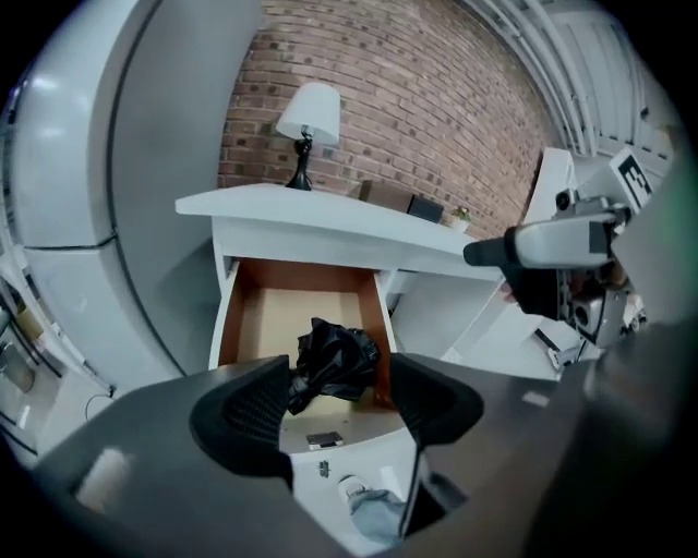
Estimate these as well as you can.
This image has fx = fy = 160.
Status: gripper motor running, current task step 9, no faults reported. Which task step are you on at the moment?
Step 9
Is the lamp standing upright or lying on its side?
Standing upright
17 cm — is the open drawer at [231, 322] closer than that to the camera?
No.
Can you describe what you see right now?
I see my gripper's dark fingers in front of a white piece of furniture, with a lamp and a few small items on top, next to a large pale cabinet or appliance.
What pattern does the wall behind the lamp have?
It has a brick pattern of reddish-brown blocks with lighter lines between them.
